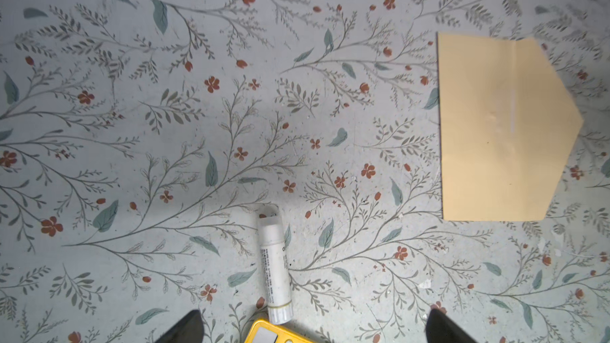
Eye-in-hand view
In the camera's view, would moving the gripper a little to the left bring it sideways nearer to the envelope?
no
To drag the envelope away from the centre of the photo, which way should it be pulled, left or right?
right
